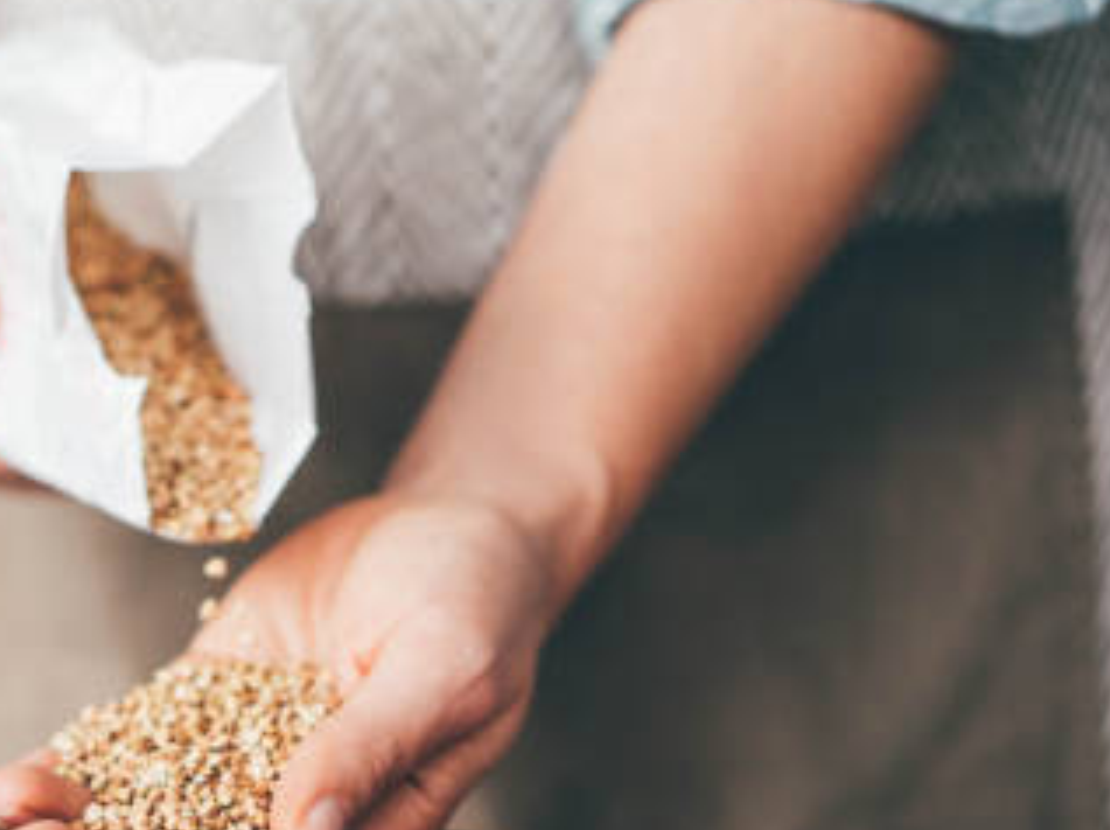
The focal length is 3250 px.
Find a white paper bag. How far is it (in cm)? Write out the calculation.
Pixel: (155, 190)
Opposite edges: (22, 33), (257, 523)
Size in the image = sqrt((257 - 22)^2 + (523 - 33)^2) = 543 px
True size ≈ 13.5 cm
Distance from the camera = focal length * true size / size in the image = 3250 * 13.5 / 543 = 80.8 cm
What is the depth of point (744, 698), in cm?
106.2
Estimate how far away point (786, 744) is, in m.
1.064
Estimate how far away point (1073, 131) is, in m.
0.968
